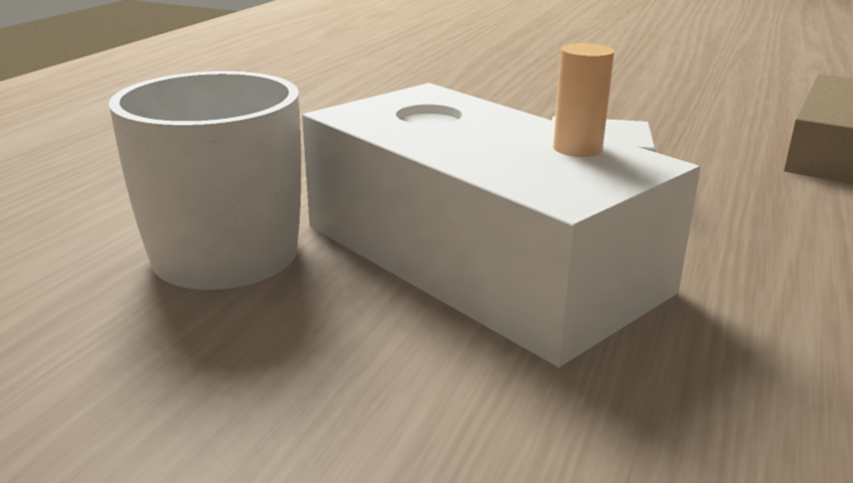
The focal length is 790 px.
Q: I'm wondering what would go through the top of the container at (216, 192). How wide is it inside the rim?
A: 7.1 centimetres.
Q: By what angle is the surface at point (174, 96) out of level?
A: 90 deg.
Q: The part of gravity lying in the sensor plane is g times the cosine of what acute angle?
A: 27 deg.
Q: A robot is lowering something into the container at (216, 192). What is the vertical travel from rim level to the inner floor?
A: 7.3 centimetres.
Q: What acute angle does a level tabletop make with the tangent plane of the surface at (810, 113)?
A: 0 deg.
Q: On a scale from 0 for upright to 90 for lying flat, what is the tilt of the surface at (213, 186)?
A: 3 deg.
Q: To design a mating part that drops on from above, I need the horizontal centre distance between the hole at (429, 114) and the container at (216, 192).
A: 10.2 centimetres.
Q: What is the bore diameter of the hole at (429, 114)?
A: 3.2 centimetres.
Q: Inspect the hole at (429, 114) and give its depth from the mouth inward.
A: 0.5 centimetres.
